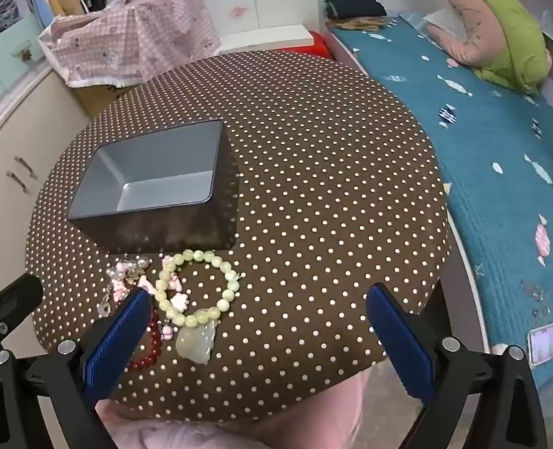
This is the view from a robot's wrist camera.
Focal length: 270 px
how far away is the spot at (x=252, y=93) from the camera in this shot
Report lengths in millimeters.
352 mm.
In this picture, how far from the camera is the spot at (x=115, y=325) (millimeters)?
73 mm.
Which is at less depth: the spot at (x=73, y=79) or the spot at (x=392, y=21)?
The spot at (x=73, y=79).
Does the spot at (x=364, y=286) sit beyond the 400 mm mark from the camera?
No.
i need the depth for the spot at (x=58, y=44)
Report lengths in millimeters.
612 mm.
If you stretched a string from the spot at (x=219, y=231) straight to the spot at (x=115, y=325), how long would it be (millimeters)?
134 mm.
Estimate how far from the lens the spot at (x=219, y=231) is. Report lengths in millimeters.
203 mm.
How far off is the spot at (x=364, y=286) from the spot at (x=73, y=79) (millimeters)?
1198 mm.
